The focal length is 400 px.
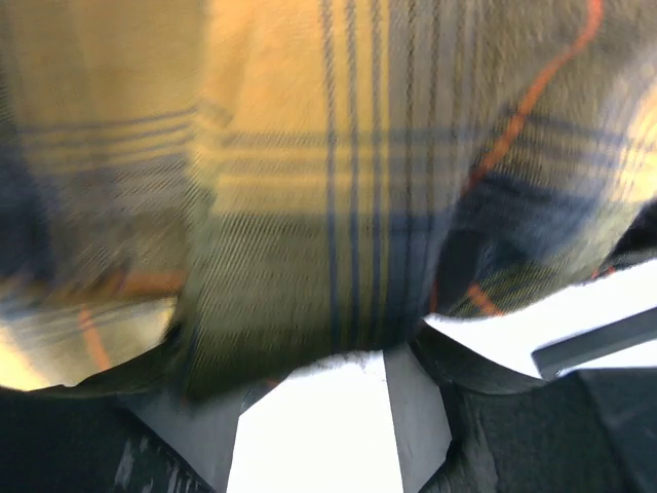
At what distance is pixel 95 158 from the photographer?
0.096m

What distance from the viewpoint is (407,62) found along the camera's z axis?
0.072m

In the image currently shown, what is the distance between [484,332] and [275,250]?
5.01 inches

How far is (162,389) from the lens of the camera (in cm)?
7.2

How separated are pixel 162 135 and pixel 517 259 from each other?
86 millimetres

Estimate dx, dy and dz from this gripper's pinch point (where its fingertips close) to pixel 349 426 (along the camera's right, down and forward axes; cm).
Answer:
(1.6, 7.8, 7.1)

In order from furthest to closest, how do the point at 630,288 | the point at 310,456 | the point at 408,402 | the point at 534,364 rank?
the point at 310,456 > the point at 534,364 > the point at 630,288 > the point at 408,402

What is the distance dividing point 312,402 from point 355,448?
0.052 meters

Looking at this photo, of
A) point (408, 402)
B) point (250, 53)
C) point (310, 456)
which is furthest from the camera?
point (310, 456)

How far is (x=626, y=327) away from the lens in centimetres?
17.4

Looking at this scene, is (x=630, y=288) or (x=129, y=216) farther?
(x=630, y=288)

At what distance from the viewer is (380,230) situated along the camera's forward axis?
8.2 cm

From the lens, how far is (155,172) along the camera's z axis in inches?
3.78

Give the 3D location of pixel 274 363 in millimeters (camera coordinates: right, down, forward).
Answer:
(-13, 27, 95)

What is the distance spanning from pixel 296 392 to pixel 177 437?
0.424ft

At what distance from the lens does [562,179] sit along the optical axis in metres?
0.082

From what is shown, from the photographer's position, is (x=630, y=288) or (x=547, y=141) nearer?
(x=547, y=141)

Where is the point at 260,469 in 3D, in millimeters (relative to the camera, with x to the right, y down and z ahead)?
(-44, 137, 248)

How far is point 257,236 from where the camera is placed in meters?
0.082

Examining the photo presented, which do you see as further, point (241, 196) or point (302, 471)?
point (302, 471)

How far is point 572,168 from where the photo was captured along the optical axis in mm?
81

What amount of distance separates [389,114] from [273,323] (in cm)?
5.0

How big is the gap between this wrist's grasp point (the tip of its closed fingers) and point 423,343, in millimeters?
62

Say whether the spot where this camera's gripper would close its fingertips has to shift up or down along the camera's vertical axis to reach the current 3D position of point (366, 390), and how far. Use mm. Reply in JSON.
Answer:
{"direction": "down", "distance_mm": 51}

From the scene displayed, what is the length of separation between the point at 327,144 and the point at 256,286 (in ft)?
0.109

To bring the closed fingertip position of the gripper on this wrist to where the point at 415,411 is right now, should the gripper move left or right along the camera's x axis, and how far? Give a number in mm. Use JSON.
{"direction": "right", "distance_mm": 25}

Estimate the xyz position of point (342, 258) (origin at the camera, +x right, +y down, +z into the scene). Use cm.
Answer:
(0.2, 0.2, 8.4)
